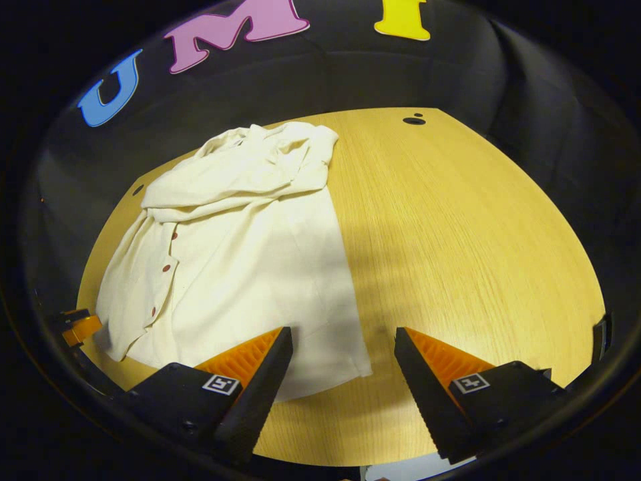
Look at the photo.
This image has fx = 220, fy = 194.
the button placket located at (167,267) depth estimate ... 24 centimetres
the point at (262,229) or the point at (362,163) nearer camera ... the point at (262,229)
the point at (197,260) vs the point at (332,399) farther ... the point at (197,260)
the point at (453,359) distance to camera ... 8 centimetres
depth at the point at (424,194) ... 24 centimetres
distance between the button placket located at (167,267) and the point at (424,194) ... 36 centimetres
camera depth of the point at (225,371) ... 8 centimetres
